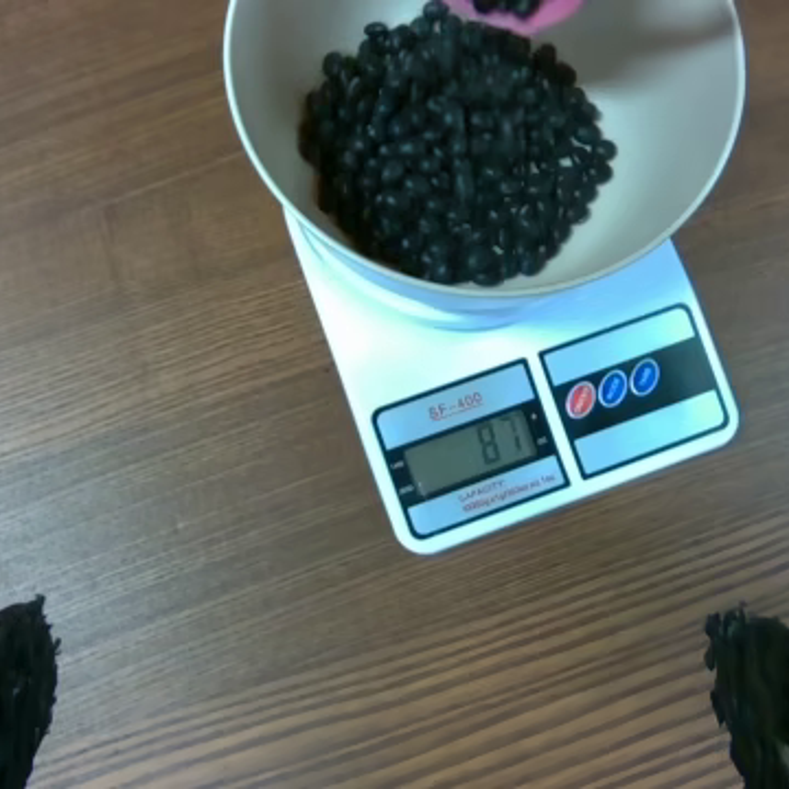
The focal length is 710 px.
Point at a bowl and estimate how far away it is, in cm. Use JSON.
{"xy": [654, 51], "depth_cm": 26.5}
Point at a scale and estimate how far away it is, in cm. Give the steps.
Pixel: (522, 413)
Edge pixels: (346, 390), (685, 272)
Size in the image = √((685 - 346)² + (390 - 272)²) = 359 px
Physical size ≈ 15.1 cm
Depth = focal length · physical size / size in the image = 710 · 15.1 / 359 = 29.9 cm
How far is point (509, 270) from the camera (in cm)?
27.5
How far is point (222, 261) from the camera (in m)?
0.320
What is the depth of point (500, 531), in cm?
30.3
